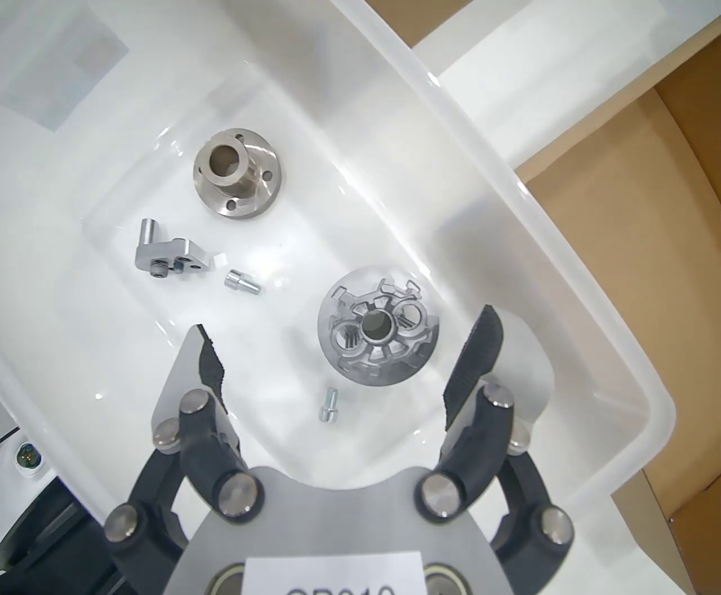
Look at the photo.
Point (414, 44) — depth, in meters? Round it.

Roughly 0.18 m

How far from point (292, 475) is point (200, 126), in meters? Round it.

Roughly 0.26 m

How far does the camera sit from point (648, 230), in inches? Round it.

Roughly 7 in

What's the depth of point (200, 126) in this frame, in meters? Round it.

Roughly 0.18 m

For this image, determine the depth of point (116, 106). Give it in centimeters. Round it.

Roughly 18 cm

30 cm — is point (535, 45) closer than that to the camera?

Yes

